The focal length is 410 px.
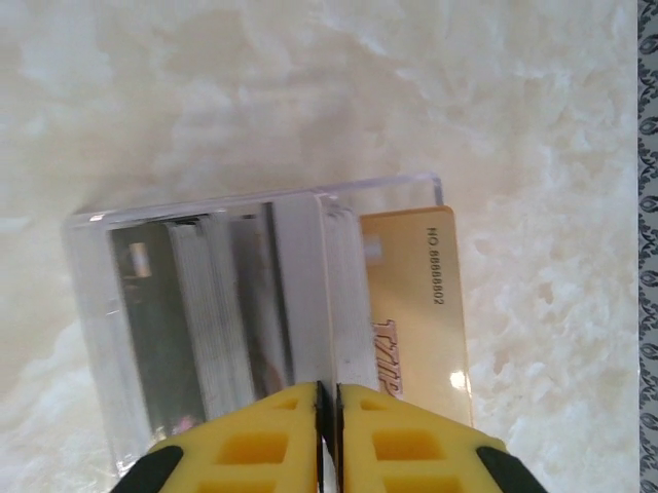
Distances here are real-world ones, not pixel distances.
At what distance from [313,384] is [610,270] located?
243mm

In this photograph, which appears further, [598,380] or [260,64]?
[598,380]

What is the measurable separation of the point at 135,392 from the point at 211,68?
133 millimetres

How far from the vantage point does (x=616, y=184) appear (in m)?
0.248

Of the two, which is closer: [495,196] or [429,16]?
[429,16]

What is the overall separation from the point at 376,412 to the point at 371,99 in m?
0.150

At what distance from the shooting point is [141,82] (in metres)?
0.152

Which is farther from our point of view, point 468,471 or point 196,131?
point 196,131

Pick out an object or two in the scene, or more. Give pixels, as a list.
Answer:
- clear box (258,200)
- whitish card (303,289)

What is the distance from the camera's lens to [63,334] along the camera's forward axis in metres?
0.149

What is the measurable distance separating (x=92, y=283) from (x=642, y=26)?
13.12 inches

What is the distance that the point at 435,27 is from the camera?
0.196 metres

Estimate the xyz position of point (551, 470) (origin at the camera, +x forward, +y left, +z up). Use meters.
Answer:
(0.244, -0.136, -0.134)

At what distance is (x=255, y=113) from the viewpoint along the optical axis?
0.168 meters

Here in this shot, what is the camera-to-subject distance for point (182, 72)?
15.7cm

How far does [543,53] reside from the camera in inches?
8.71

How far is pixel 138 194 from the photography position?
0.508 ft

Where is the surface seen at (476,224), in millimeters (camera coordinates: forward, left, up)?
(212, -77, 14)
